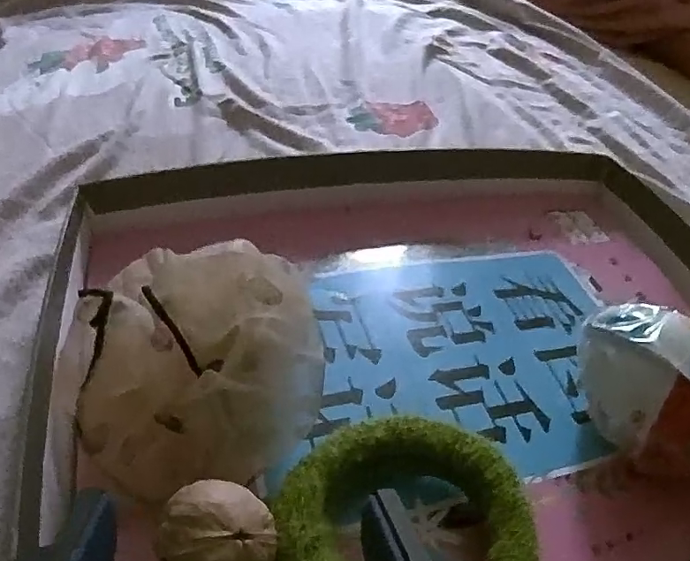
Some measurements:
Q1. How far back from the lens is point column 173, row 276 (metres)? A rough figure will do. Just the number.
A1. 0.15

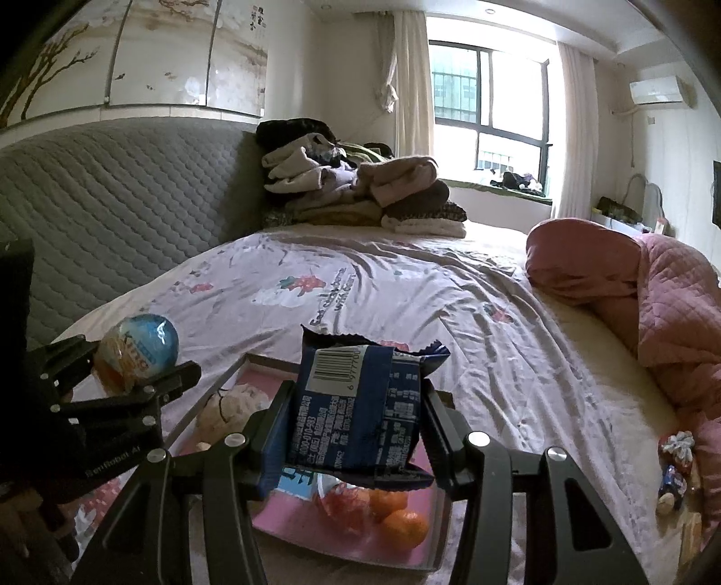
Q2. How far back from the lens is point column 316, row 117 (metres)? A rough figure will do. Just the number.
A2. 2.19

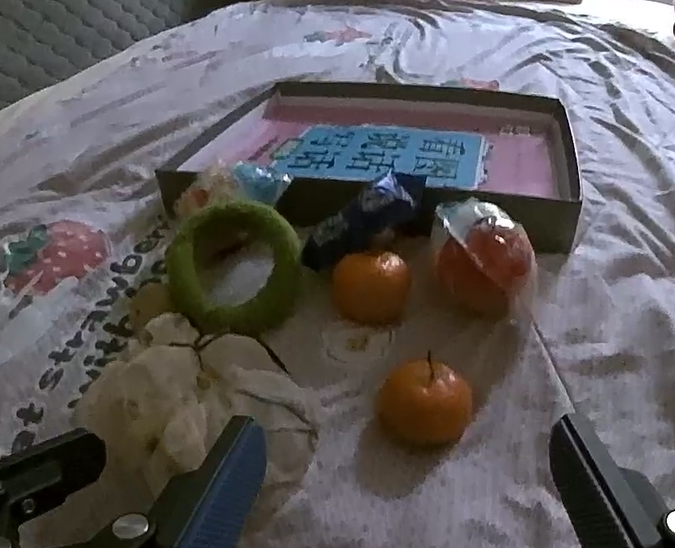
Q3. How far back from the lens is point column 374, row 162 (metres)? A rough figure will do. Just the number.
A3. 0.40

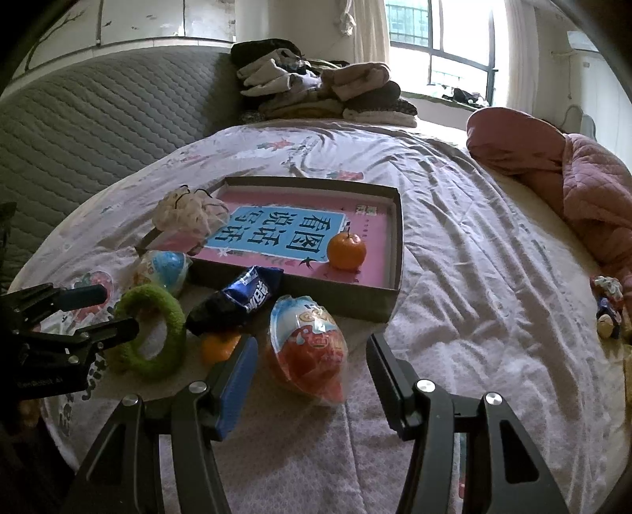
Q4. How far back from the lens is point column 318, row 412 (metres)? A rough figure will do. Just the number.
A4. 0.14

